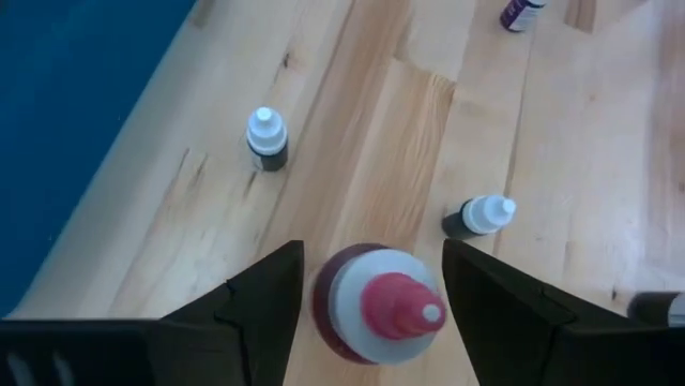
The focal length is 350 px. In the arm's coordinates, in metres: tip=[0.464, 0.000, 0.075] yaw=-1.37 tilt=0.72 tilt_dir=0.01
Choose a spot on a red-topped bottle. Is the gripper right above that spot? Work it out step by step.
Red-topped bottle: pixel (381, 306)
Where the gripper would land: (376, 257)
Gap right in the picture ~ -0.005 m
Gap up in the picture ~ -0.016 m
Picture right, in the arm's axes = (cos(yaw), sin(yaw)) = (cos(-1.37), sin(-1.37)) = (0.199, -0.980)
Picture up, in the arm's axes = (-sin(yaw), cos(yaw)) = (0.980, 0.199)
Move = gap right * picture right + gap up * picture up = -0.005 * (0.199, -0.980) + (-0.016) * (0.980, 0.199) = (-0.017, 0.002) m
Goal = tip + move = (0.464, 0.000) + (-0.017, 0.002) = (0.447, 0.002) m
Distance to move = sqrt((-0.017)**2 + 0.002**2) = 0.017 m
Lined up (within 0.02 m)? 0.017 < 0.02, so yes
